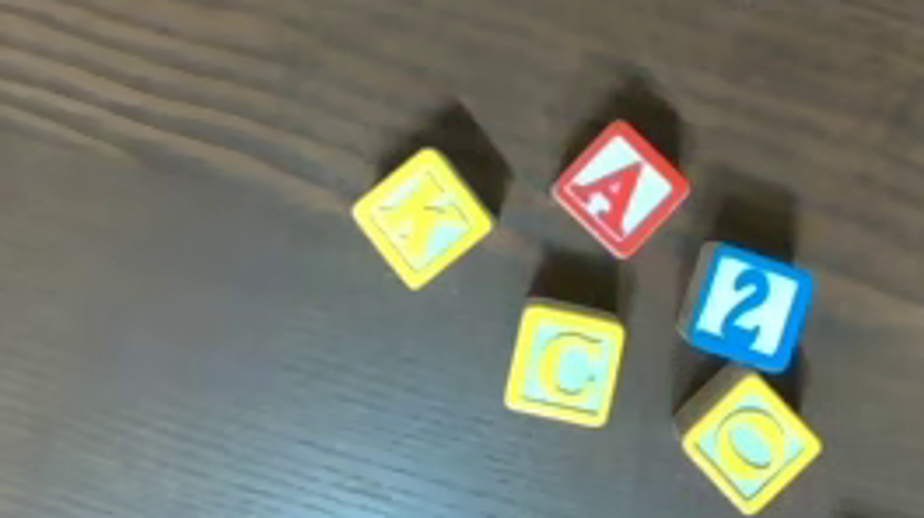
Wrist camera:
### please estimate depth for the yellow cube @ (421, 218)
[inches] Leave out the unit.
12.9

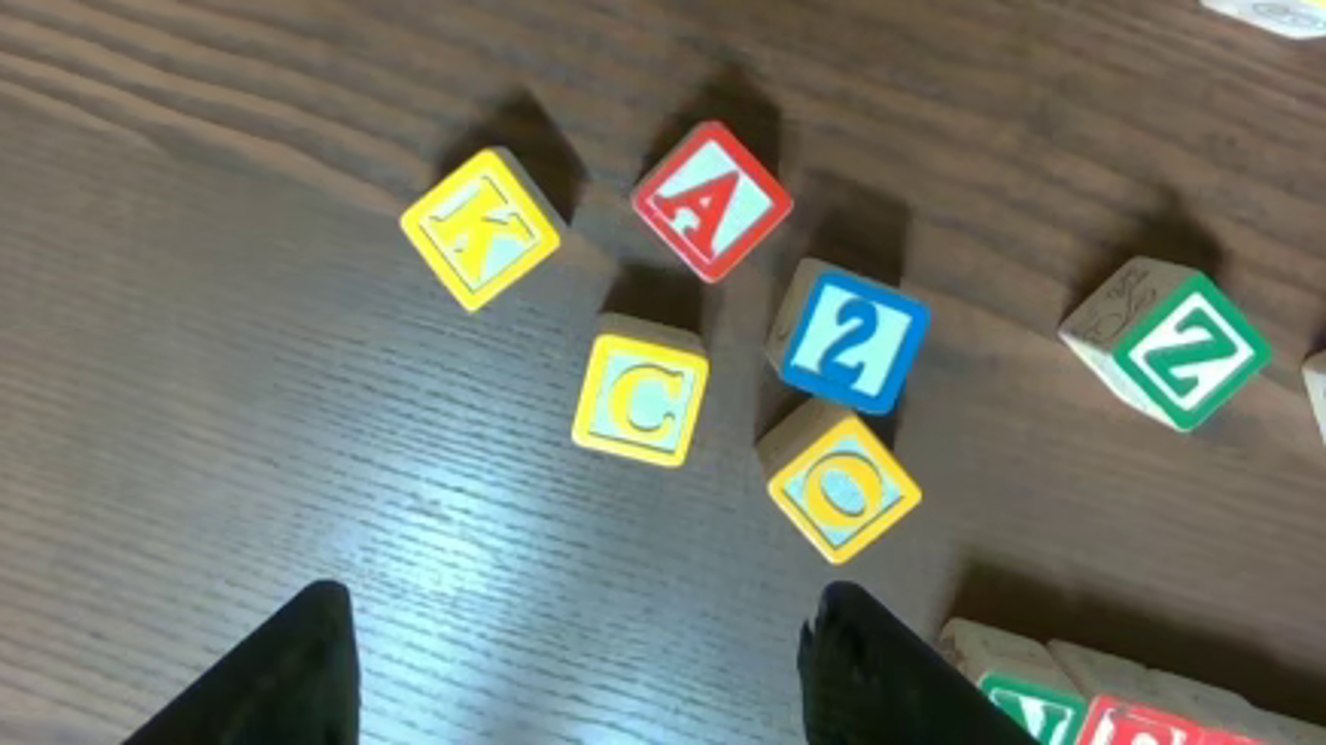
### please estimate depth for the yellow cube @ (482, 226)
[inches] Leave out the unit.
9.6

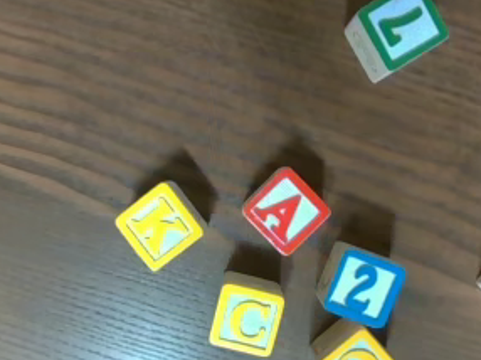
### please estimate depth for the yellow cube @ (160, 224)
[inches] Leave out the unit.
9.7

